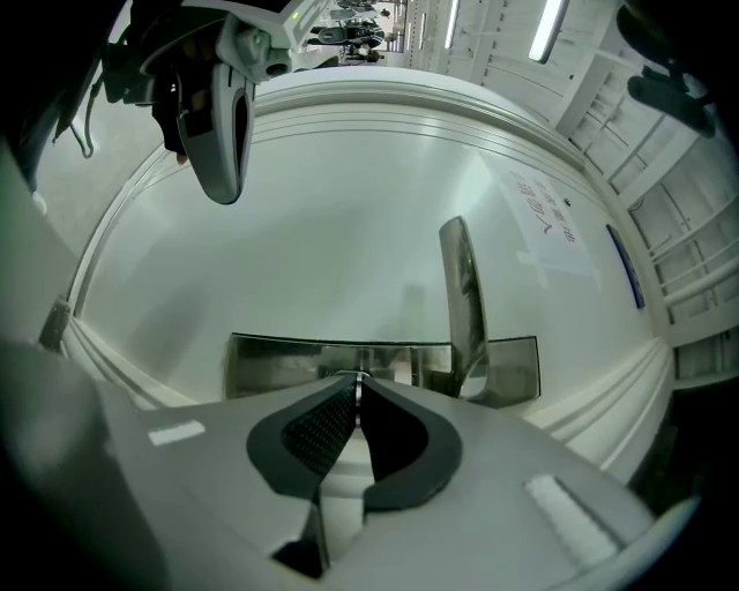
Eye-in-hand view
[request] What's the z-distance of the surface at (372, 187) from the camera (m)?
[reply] 0.228 meters
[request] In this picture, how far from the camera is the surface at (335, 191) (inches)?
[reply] 8.9 inches
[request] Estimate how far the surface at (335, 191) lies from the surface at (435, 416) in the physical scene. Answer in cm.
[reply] 26.6 centimeters
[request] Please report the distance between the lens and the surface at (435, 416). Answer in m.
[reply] 0.063 meters
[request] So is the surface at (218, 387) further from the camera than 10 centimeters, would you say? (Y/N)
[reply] Y
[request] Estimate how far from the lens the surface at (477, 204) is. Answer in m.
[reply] 0.223 meters
